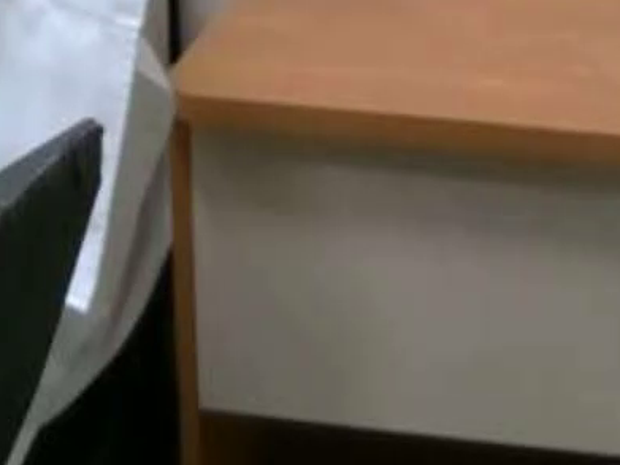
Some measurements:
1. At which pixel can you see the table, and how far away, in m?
(525, 30), 0.51 m
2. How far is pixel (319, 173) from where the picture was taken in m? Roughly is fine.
about 0.43 m
